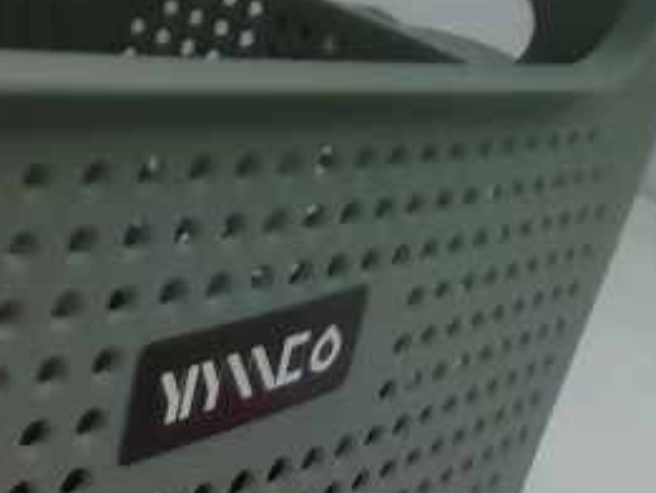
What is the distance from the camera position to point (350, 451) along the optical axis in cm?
30.4

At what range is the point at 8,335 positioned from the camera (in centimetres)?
21.8

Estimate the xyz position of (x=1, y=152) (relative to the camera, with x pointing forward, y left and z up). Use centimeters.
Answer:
(20.2, 4.2, 1.2)

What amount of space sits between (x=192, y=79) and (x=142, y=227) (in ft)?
0.092

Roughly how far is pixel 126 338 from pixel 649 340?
46.7 centimetres

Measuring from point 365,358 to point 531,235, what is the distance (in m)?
0.059

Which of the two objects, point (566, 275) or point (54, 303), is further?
point (566, 275)

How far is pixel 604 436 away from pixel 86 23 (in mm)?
234

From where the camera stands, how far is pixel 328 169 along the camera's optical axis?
0.846 ft

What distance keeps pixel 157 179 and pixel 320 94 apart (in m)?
0.028

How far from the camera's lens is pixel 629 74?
0.317 m

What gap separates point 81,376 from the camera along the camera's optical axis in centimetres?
23.2

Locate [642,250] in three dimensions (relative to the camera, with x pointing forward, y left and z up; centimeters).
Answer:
(80.5, -16.7, -0.2)

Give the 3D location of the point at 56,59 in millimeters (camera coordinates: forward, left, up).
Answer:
(198, 34, 24)

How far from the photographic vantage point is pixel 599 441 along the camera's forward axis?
1.802 feet

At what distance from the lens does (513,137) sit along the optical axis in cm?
30.5

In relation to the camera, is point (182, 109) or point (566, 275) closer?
point (182, 109)

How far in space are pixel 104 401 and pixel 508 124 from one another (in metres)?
0.105

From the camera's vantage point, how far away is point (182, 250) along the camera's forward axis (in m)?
0.237

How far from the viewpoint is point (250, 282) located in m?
0.253
